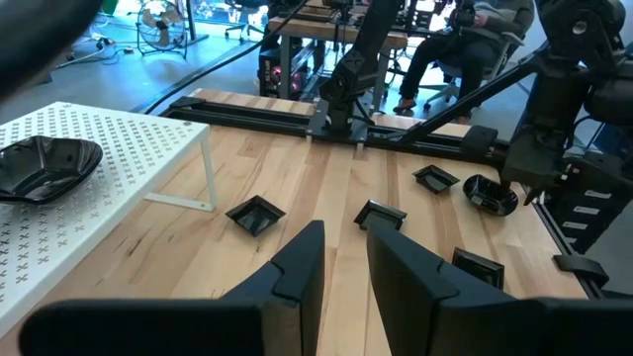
how much left or right till im lined up with the small square glossy black plate seen at (482, 268)
(Unit: millimeters)
right: 199 mm
I'm the arm. In my wrist camera, how far is the small square glossy black plate seen at (482, 268) above or below where I'm pointing? (Unit: millimeters)
down: 190 mm
Determine the axial distance between the fingertips and the small square glossy black plate seen at (482, 268). (Unit: millimeters)
251 mm
